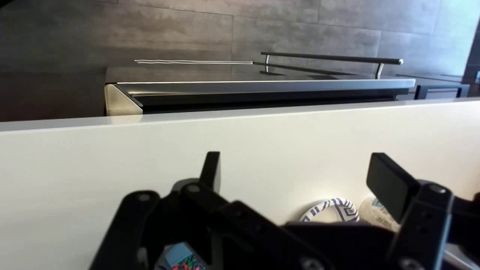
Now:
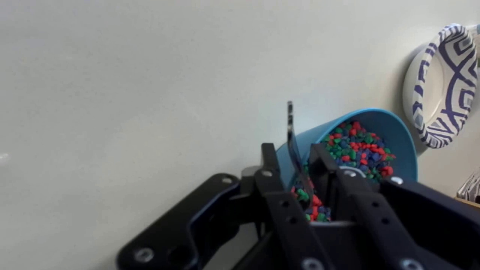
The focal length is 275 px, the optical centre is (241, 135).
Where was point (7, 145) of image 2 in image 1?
[34, 197]
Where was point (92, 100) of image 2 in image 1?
[85, 186]
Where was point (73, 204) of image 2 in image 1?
[51, 232]
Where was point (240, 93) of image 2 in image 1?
hidden
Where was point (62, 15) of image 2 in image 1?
[88, 147]
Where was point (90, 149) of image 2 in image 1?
[73, 208]
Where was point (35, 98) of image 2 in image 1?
[57, 180]
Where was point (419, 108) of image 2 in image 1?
hidden
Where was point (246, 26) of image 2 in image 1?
[189, 167]
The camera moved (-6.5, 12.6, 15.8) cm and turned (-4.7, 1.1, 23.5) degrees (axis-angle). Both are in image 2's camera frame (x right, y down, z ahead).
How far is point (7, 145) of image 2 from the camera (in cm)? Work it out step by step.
Match in image 1: (34, 197)
Lens distortion: small
Without the rotation = (34, 197) rotated by (4.7, -1.1, -23.5) degrees = (69, 252)
Parallax in y = 252 - 145 = 107 px
Pixels from centre = 252 - 135 = 117 px
Depth = (focal length * move down - pixels from centre * move ahead) / parallax = (275 * 12.6 - 117 * 15.8) / 107 = (3465 - 1848.6) / 107 = 1616.4 / 107 = 15.1 cm
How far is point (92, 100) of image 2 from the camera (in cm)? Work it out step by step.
Match in image 1: (85, 186)
Lens distortion: small
Without the rotation = (85, 186) rotated by (4.7, -1.1, -23.5) degrees = (110, 222)
Parallax in y = 222 - 100 = 122 px
Pixels from centre = 222 - 135 = 87 px
Depth = (focal length * move down - pixels from centre * move ahead) / parallax = (275 * 12.6 - 87 * 15.8) / 122 = (3465 - 1374.6) / 122 = 2090.4 / 122 = 17.1 cm
